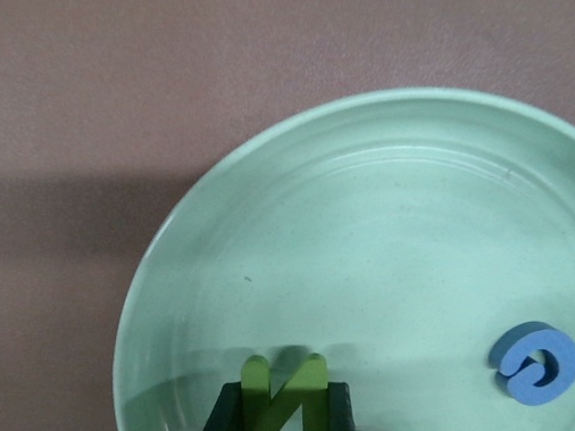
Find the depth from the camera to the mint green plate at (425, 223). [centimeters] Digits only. 15.7
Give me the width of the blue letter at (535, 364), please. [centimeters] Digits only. 2.8
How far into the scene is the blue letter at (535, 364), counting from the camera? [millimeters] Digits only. 164
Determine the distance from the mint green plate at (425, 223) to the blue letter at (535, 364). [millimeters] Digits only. 68
